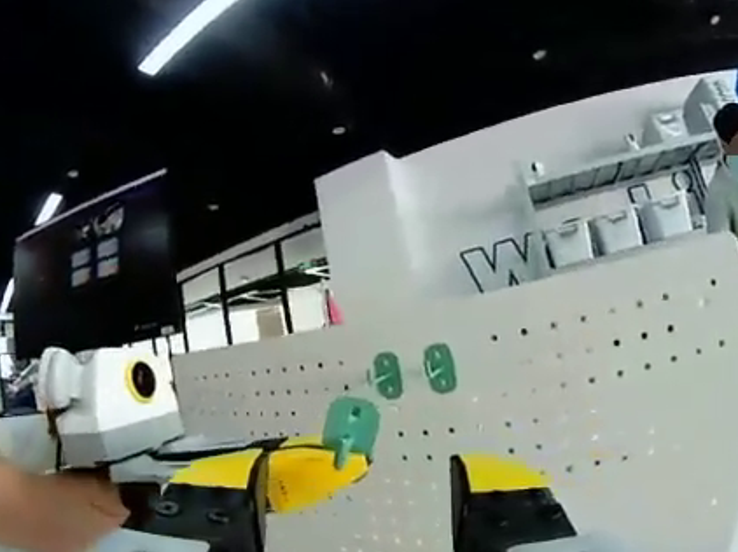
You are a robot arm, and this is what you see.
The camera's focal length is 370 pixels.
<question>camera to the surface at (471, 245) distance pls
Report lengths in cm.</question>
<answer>Its depth is about 278.6 centimetres.</answer>
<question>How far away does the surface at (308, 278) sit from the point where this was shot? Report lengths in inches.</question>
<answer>162.2 inches or so.</answer>
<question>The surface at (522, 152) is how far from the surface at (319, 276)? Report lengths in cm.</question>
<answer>Best guess: 244.1 centimetres.</answer>
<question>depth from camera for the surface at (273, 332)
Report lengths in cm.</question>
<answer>Roughly 429.8 centimetres from the viewpoint.</answer>
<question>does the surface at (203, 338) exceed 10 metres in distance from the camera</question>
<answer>no</answer>
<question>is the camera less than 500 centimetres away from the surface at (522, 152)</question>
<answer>yes</answer>
